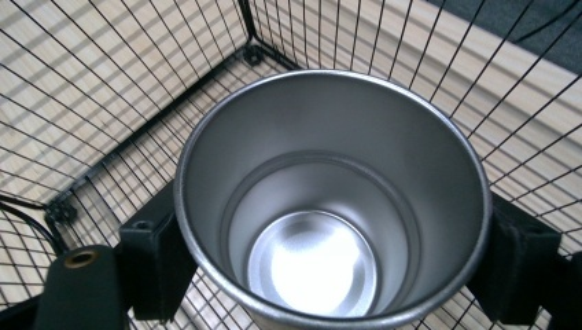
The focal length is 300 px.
nearer to lens (the point at 529,83 / the point at 243,315)	the point at 243,315
the point at 139,138 distance from lens	22 cm
distance camera to the point at 147,109	23 cm
camera-to-point at 530,96 distance	20 cm
distance from camera to the point at 213,290	18 cm
distance the point at 213,290 to the point at 139,138	13 cm
the point at 460,66 depth	22 cm
